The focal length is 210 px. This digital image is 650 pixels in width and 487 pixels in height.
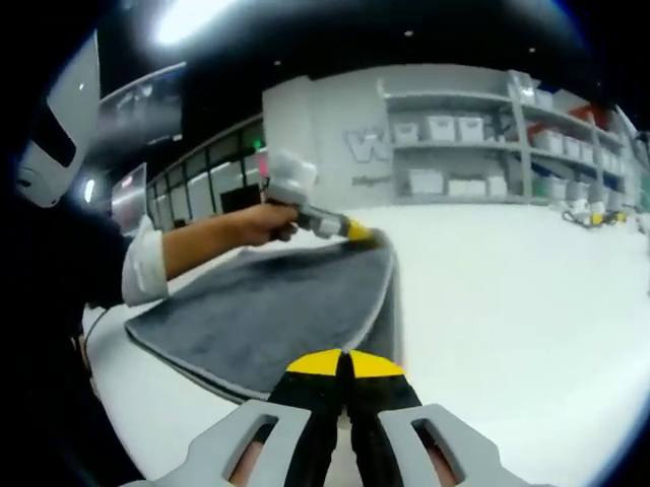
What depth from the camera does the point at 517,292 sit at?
0.633 feet

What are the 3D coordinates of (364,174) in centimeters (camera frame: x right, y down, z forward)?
(33.4, -104.3, 269.7)

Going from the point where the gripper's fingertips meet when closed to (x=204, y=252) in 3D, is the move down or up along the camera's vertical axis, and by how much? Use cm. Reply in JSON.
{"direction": "up", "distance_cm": 5.7}

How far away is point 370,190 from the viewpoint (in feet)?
8.991

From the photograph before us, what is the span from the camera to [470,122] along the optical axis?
60.25 inches

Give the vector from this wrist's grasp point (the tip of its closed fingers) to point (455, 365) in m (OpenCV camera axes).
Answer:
(0.078, 0.031, 0.003)

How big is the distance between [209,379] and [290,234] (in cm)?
26.8

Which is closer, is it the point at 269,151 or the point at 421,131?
the point at 421,131

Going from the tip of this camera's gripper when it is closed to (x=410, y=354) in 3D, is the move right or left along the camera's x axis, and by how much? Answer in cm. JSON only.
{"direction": "right", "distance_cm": 4.8}

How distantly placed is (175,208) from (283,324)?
20.239 ft

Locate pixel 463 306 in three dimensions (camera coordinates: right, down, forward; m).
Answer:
(0.135, 0.058, 0.200)

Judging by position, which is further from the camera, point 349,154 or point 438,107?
point 349,154

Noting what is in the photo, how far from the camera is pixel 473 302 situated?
20.2cm

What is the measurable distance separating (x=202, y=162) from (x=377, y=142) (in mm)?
3859

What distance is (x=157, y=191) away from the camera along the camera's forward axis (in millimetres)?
4398

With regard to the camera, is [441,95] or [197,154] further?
[197,154]

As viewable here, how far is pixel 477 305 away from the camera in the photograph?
19.5cm

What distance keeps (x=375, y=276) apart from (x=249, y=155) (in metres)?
4.146

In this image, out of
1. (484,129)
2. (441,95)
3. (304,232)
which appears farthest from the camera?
(484,129)

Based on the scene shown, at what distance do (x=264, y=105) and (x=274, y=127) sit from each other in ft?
1.529

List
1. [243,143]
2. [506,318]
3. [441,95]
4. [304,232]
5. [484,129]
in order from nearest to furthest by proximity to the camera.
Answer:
[506,318] < [304,232] < [441,95] < [484,129] < [243,143]

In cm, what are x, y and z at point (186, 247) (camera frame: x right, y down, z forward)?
(-22.8, -0.9, 26.3)

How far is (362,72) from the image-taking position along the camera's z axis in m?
2.208

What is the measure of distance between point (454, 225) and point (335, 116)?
8.890 feet

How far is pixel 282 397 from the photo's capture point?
0.066m

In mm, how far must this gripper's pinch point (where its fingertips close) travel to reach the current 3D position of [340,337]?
38

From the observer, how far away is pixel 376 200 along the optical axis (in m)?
2.758
